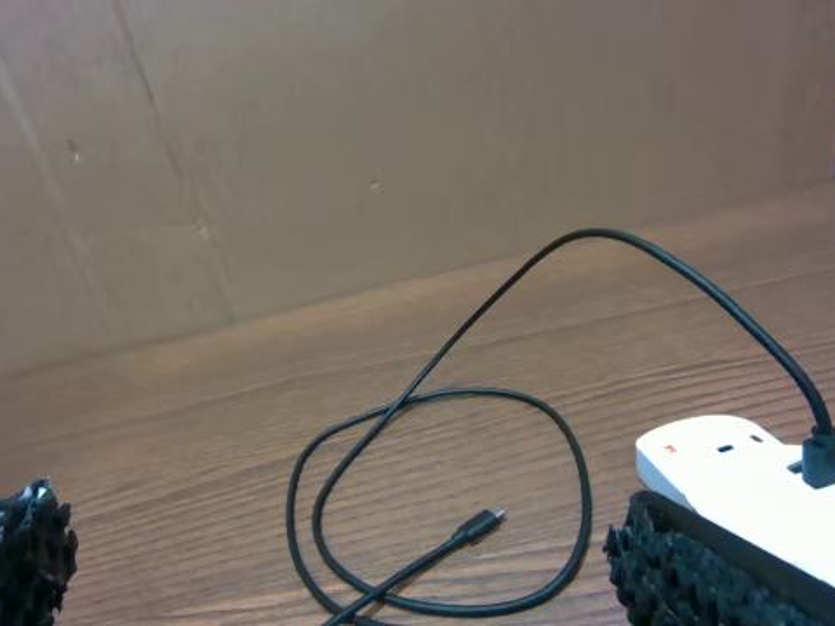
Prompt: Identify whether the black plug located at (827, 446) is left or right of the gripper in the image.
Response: Right, judging by the image.

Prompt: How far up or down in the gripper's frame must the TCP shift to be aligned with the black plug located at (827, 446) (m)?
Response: The gripper should go 0.060 meters down.

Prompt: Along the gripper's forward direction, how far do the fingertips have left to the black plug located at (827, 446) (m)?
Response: 0.097 meters or so.

